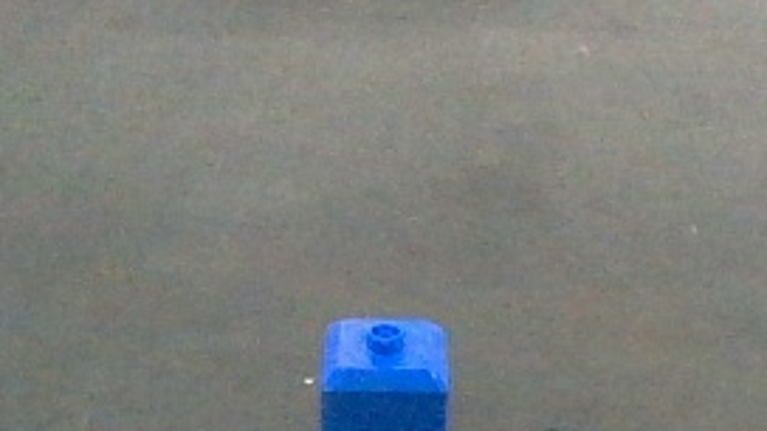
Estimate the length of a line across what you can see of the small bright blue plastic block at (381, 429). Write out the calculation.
Real span: about 4.5 cm
Edges: (320, 429), (446, 429)
Span in the image = 446 - 320 = 126 px
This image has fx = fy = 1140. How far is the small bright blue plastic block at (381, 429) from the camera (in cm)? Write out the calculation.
Distance from the camera = focal length * real span / span in the image = 1140 * 4.5 / 126 = 40.7 cm
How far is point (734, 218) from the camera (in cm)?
72.2
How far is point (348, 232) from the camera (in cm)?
67.1
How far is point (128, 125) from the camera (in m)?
0.817
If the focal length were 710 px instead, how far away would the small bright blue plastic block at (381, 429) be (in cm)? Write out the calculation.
Distance from the camera = focal length * real span / span in the image = 710 * 4.5 / 126 = 25.4 cm
